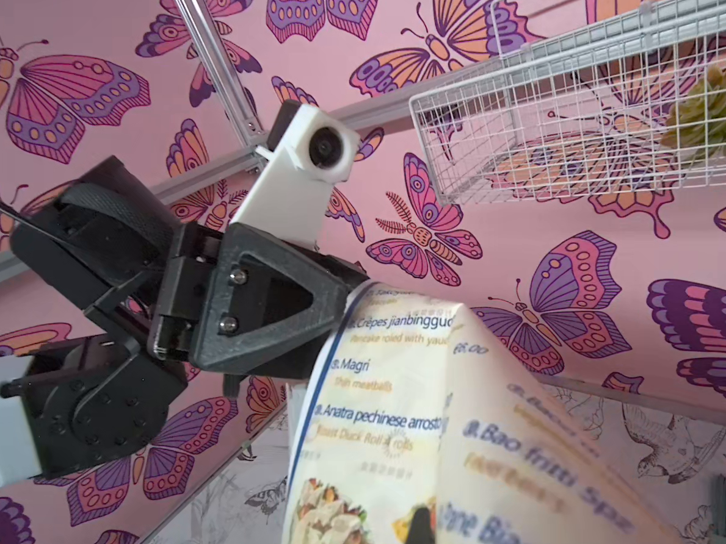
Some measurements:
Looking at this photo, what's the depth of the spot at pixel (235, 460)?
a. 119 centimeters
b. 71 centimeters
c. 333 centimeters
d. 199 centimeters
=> b
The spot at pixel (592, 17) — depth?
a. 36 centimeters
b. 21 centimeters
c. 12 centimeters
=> a
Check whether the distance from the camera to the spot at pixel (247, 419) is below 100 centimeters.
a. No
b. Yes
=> b
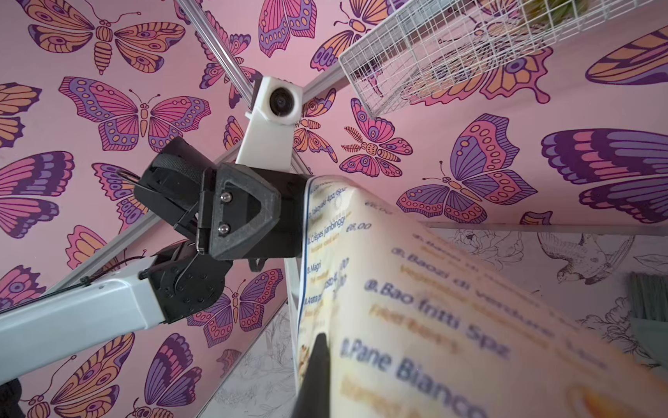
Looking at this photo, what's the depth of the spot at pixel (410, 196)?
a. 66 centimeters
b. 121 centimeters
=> a
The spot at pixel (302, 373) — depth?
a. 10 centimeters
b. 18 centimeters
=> a
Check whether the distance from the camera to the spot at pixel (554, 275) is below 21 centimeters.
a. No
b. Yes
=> a
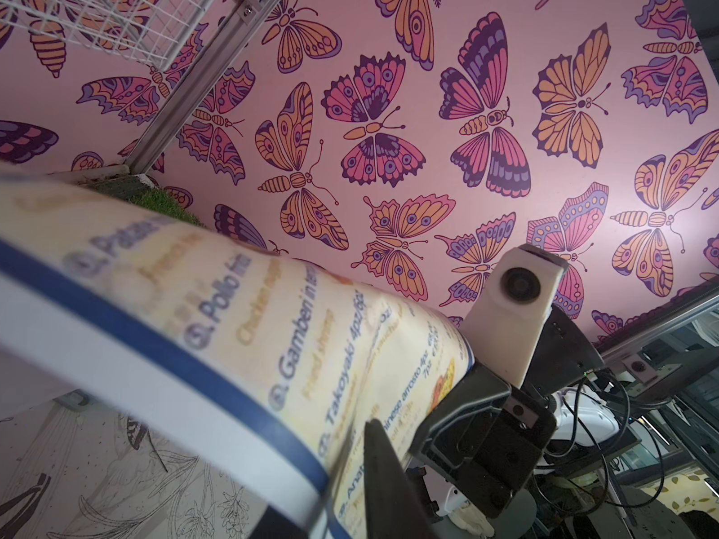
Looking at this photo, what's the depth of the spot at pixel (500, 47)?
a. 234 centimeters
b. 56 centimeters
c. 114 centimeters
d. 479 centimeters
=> b
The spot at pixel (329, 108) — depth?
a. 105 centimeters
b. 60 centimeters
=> b
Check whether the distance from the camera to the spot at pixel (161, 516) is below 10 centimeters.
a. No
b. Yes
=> a
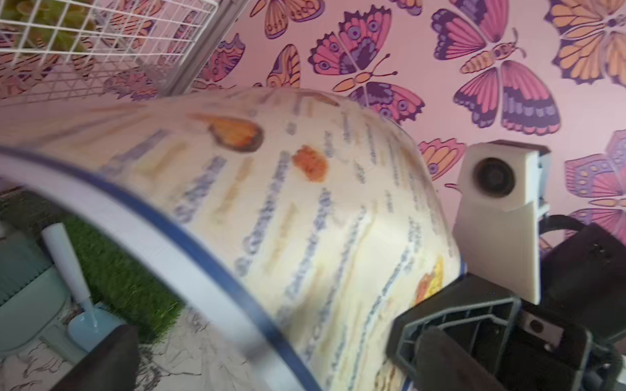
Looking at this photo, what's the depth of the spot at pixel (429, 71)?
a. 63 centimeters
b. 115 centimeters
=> a
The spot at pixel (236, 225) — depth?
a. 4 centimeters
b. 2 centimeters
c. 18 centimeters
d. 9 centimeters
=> d
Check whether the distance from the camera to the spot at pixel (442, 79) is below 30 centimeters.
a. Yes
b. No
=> b
